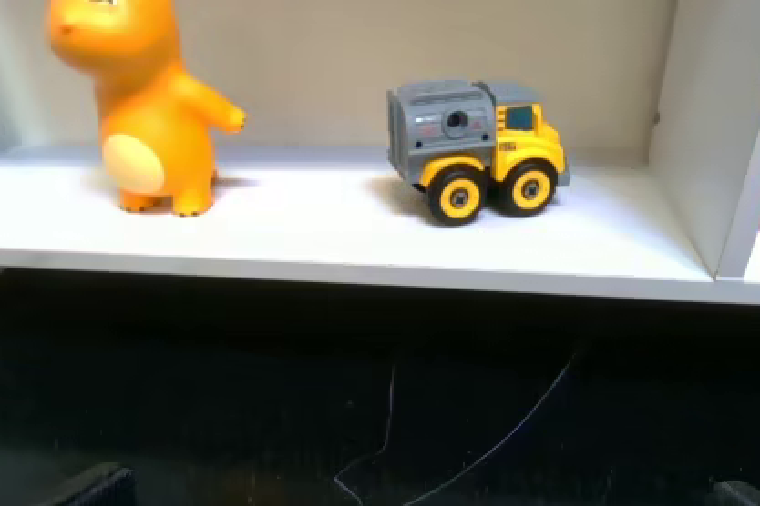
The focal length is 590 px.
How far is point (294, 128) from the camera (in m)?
0.470
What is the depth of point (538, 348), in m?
0.387
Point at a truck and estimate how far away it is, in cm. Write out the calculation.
Position in the image: (476, 150)
Endpoints: (468, 82), (484, 206)
Size in pixels = sqrt((484 - 468)**2 + (206 - 82)**2) = 125 px
True size ~ 6.7 cm
Distance from the camera = focal length * true size / size in pixels = 590 * 6.7 / 125 = 31.6 cm
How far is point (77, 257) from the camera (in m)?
0.332
